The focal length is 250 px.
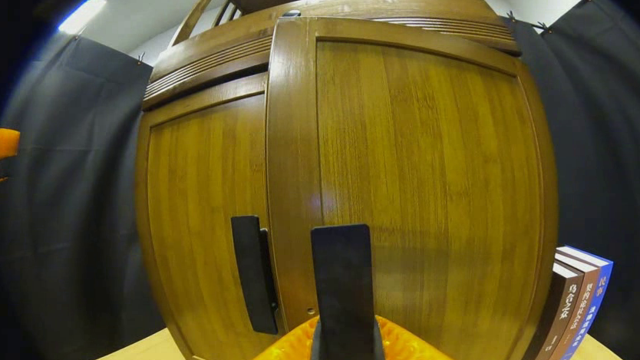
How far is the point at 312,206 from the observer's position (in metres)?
0.152

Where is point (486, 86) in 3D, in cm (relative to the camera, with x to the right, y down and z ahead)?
(14.9, -10.5, 17.4)

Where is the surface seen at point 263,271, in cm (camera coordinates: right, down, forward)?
(-5.6, 9.8, 21.6)

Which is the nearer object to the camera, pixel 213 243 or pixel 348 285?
pixel 348 285

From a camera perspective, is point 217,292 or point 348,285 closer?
point 348,285

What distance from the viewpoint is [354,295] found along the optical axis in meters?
0.112

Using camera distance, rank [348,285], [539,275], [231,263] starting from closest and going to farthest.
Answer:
[348,285], [539,275], [231,263]

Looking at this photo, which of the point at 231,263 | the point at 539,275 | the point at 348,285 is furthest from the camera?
the point at 231,263

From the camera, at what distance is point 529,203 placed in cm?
17.0

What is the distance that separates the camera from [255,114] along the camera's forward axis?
27.0 centimetres

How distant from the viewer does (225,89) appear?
28.4cm

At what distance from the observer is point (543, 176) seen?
16.9 cm

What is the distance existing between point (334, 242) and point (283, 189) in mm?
54

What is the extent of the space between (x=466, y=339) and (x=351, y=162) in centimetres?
22.2

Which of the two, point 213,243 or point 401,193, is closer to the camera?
point 401,193

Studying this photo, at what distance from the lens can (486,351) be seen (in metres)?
0.156

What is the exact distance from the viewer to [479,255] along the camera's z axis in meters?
0.165

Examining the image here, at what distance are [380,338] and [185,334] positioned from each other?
38.8 centimetres

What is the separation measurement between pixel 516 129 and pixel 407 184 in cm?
13.7

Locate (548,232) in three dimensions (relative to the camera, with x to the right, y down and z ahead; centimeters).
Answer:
(23.4, 5.4, 16.5)

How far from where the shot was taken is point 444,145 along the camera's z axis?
0.170m

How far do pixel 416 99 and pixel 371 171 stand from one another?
0.249ft
